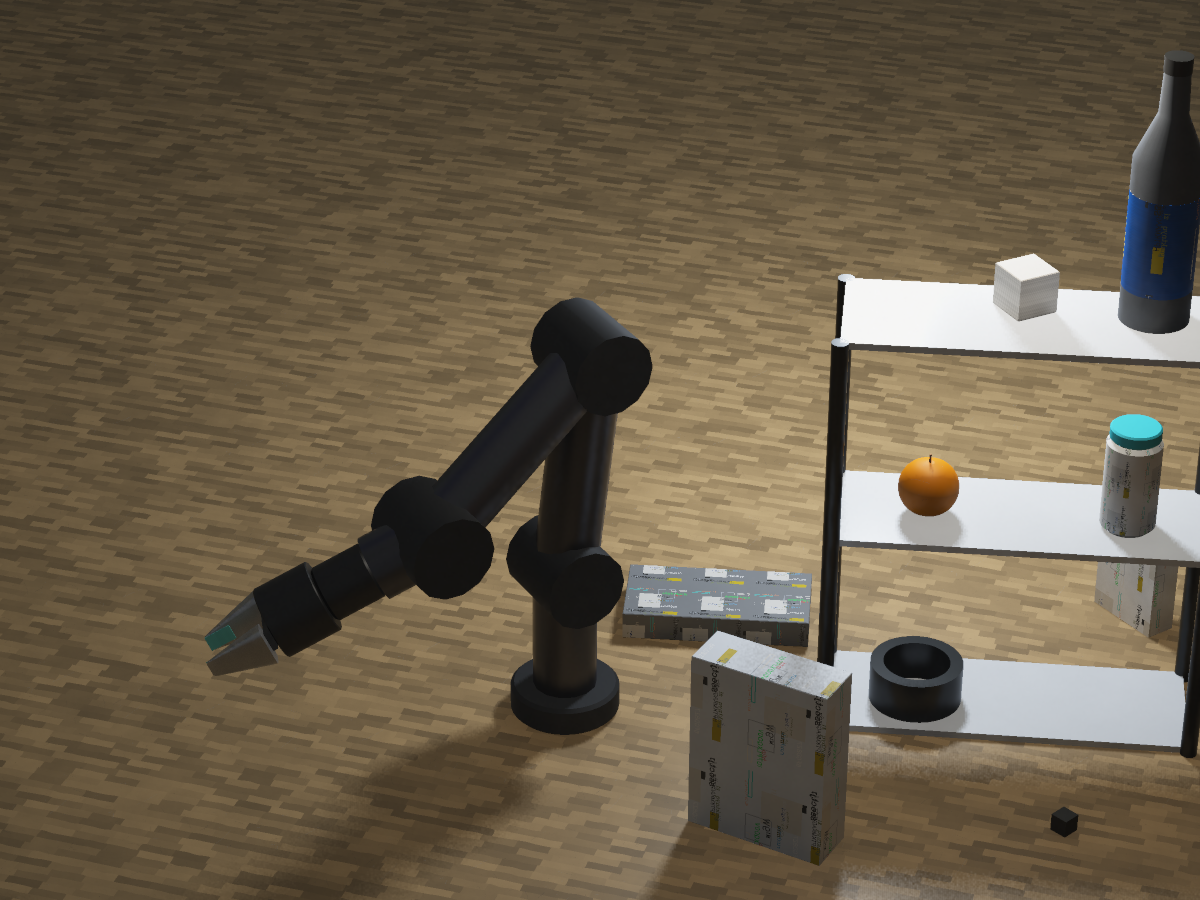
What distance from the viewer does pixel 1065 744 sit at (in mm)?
3644

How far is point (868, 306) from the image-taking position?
349.6 cm

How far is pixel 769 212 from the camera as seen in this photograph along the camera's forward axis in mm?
4834

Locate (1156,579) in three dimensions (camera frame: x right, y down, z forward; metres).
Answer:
(0.649, 0.151, 3.797)

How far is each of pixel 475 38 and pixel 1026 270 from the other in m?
2.11

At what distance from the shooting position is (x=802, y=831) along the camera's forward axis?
3440 millimetres

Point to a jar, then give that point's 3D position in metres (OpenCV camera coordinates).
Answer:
[1131,476], at (0.572, 0.029, 3.505)

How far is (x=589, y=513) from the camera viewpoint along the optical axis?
3552 millimetres

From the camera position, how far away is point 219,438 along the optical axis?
4240 millimetres

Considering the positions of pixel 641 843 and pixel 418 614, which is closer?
pixel 641 843

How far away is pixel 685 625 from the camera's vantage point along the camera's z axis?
150.23 inches

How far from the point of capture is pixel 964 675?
3.75 metres

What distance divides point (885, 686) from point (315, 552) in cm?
76.1

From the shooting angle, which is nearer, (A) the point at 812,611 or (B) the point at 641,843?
(B) the point at 641,843

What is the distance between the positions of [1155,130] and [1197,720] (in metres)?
0.68

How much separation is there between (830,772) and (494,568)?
0.70m

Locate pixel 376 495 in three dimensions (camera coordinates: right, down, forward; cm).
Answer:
(-28.3, 5.8, 411.5)

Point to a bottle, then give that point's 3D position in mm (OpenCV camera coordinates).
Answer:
[1163,211], at (584, -247, 3373)
